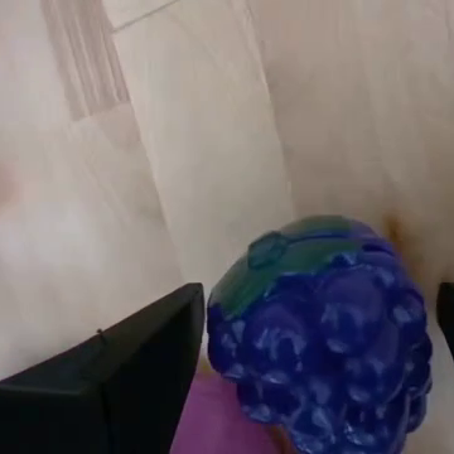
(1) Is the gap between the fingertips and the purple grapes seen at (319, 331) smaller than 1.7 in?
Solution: Yes.
